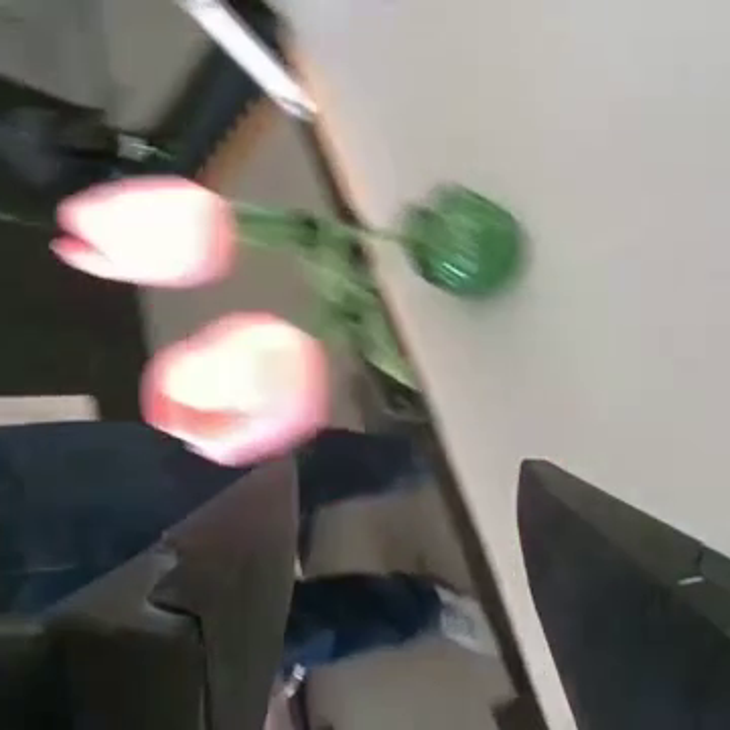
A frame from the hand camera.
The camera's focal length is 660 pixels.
- For the gripper to line up with the pink tulip at 149,226, what vertical move in the end effector's frame is needed?
- 1.1 inches up.
- Along the approach vector, what's the offset from the TCP to the pink tulip at 149,226?
- 3.8 inches.
- How far must I translate sideways so my jaws align with the pink tulip at 149,226?
- 2.7 inches to the left.
